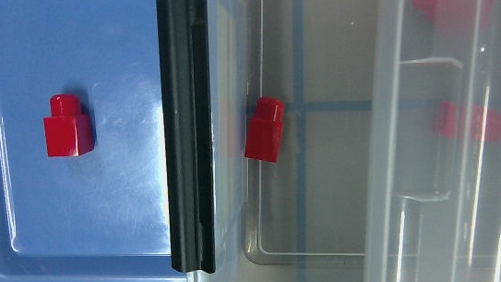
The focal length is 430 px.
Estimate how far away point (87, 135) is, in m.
0.413
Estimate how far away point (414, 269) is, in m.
0.449
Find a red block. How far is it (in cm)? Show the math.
Position in the image: (67, 128)
Edge pixels: (64, 95), (71, 155)
Apparent span = sqrt((71 - 64)^2 + (155 - 95)^2) = 60 px
Physical span ≈ 5.7 cm
Depth = focal length * physical span / apparent span = 430 * 5.7 / 60 = 40.9 cm
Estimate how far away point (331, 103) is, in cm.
41.7
